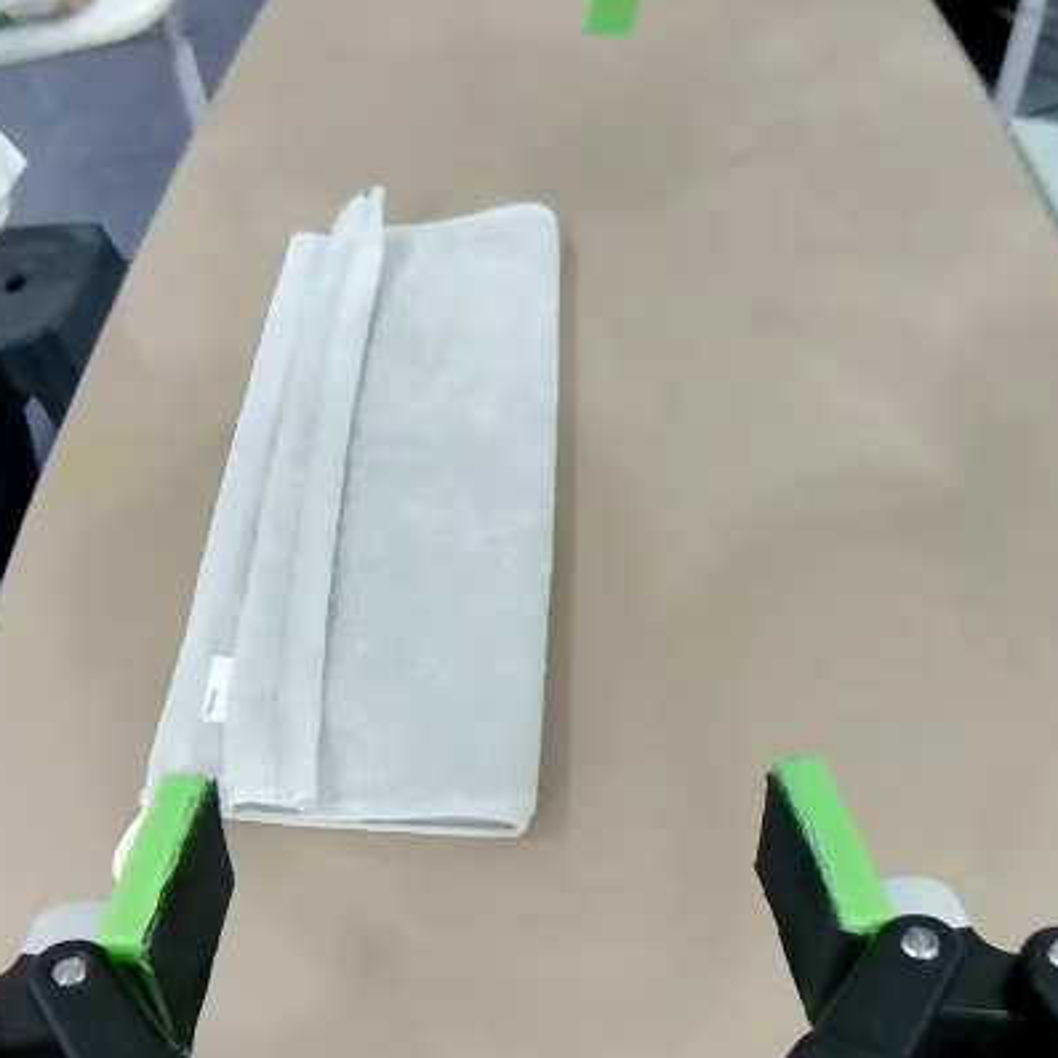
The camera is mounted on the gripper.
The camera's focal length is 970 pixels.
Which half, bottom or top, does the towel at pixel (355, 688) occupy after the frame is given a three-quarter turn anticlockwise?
Top.

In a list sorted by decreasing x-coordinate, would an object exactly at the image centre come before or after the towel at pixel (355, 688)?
Before.

